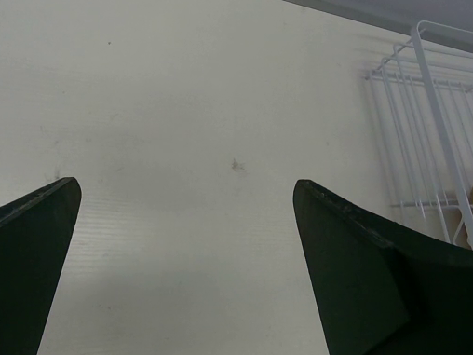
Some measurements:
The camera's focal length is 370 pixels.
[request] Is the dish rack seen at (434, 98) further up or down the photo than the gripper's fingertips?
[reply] The dish rack seen at (434, 98) is further up in the photo.
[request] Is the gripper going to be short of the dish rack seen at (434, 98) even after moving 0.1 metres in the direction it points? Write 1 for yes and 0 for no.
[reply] 1
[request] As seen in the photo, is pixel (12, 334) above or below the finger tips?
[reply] Pixel (12, 334) appears below the finger tips in the photo.
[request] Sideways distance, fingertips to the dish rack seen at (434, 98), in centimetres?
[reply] Maybe 27.3 centimetres right.
